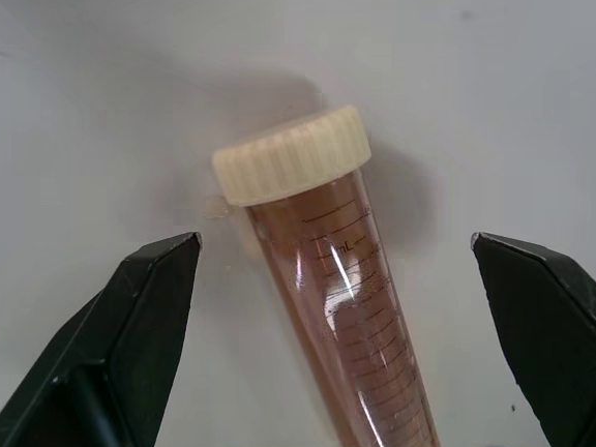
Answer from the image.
Looking at the point at (572, 440) and the amber-brown tube located at (338, 322), what sits nearer the lens is the point at (572, 440).
Weighing the point at (100, 406) against the point at (338, 62) for camera distance, the nearer is the point at (100, 406).
By my estimate, the point at (179, 137) is eleven centimetres from the camera.
Between the point at (139, 270) and the point at (396, 334), the one lying at greater depth is the point at (396, 334).
